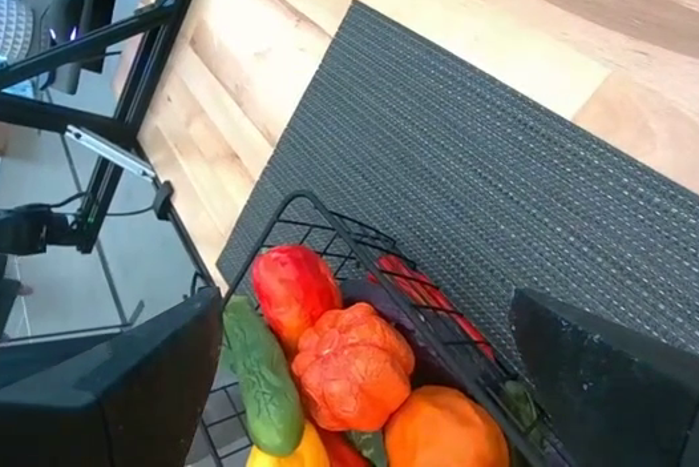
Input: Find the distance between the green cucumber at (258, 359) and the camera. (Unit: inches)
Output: 10.9 in.
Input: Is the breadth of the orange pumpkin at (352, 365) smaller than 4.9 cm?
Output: No.
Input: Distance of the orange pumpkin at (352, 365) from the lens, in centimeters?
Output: 25.5 cm.
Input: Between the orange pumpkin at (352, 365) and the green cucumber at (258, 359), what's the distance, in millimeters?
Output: 64 mm.
